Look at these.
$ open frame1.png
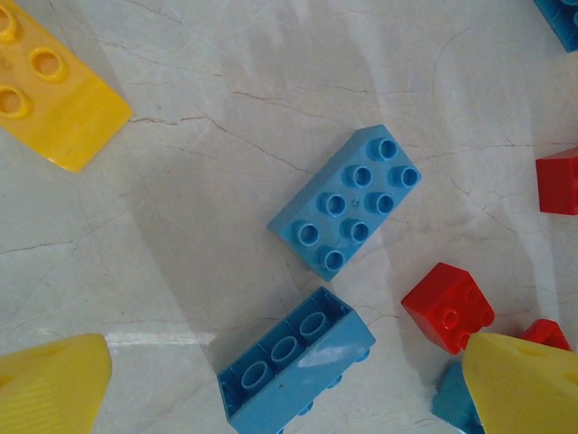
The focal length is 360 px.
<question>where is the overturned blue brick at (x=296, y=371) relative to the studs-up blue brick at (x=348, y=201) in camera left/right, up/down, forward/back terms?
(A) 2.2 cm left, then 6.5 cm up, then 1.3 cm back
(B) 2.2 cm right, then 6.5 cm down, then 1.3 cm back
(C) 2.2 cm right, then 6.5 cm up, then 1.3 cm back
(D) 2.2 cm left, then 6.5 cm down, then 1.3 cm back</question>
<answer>D</answer>
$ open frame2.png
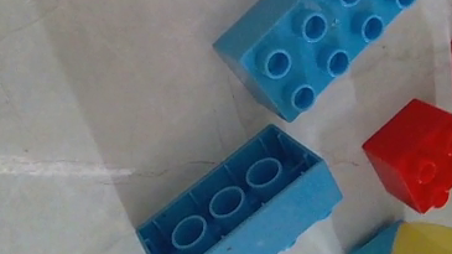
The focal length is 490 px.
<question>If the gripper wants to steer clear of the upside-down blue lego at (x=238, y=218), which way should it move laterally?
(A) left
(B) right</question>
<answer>A</answer>
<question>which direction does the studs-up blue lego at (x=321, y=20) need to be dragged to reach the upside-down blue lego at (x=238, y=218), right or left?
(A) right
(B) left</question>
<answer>B</answer>
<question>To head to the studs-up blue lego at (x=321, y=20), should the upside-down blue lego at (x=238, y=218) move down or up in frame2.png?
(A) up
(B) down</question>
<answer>A</answer>
